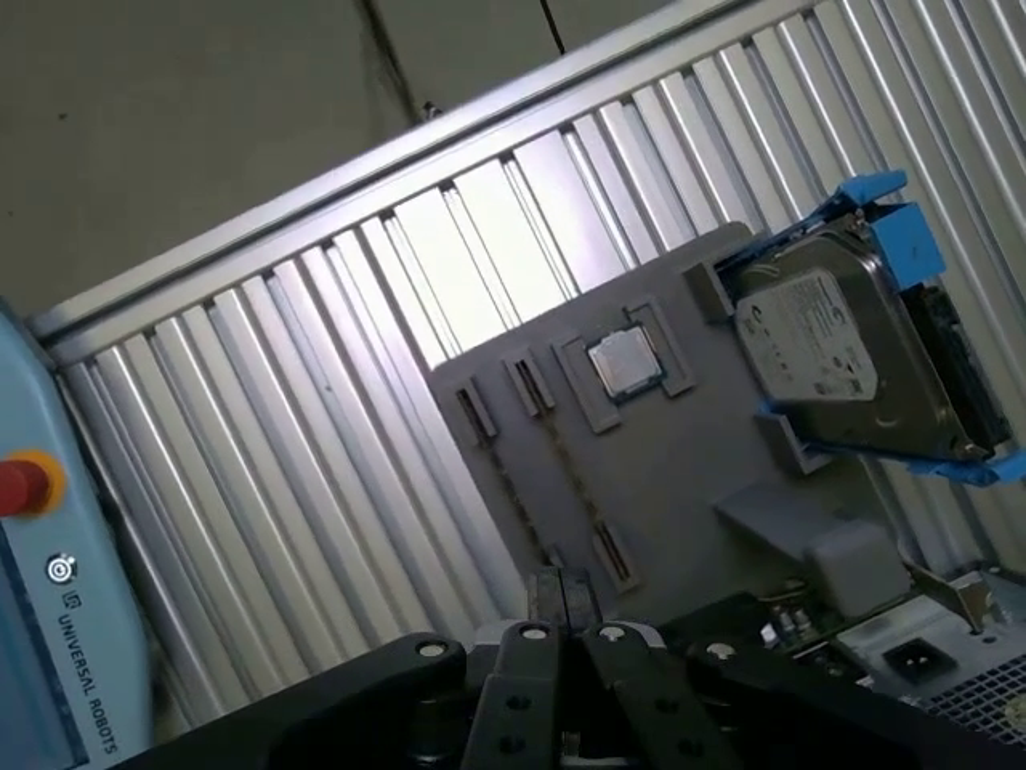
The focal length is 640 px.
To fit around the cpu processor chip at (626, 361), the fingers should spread 1.3 inches.
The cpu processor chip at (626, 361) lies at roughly 14.0 inches from the camera.
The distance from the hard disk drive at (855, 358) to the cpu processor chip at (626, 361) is 4.9 inches.
